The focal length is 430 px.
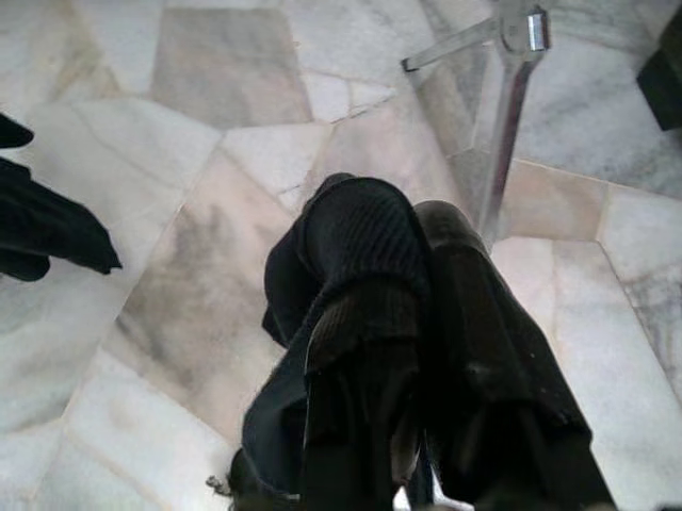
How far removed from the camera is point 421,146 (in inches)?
29.78

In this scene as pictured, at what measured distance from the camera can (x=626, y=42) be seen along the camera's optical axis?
2.726 feet

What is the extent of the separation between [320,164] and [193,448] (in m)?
0.486

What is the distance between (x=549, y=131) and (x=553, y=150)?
0.038m

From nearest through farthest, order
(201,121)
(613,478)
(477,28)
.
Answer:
(477,28)
(613,478)
(201,121)

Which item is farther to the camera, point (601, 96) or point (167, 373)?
point (601, 96)

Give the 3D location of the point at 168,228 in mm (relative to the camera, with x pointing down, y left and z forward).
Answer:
(-36, 284, 708)

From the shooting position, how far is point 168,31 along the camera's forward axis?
0.822m

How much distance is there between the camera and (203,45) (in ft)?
2.670

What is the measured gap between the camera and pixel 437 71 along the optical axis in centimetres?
79.7

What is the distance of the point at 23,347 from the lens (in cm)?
64.5

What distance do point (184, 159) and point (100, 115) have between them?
18.9cm

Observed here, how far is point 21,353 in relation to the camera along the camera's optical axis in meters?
0.642

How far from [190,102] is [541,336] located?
2.682ft

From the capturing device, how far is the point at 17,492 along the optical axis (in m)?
0.594

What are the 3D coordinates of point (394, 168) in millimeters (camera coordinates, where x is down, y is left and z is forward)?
(-140, -93, 743)

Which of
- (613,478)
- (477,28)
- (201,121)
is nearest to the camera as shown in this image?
(477,28)

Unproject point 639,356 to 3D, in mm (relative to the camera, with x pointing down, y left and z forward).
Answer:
(167, -469, 670)

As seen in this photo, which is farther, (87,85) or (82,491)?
(87,85)

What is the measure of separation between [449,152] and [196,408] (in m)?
0.583

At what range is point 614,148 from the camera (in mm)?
767

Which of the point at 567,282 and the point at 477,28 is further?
the point at 567,282

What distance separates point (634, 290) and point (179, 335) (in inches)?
28.77
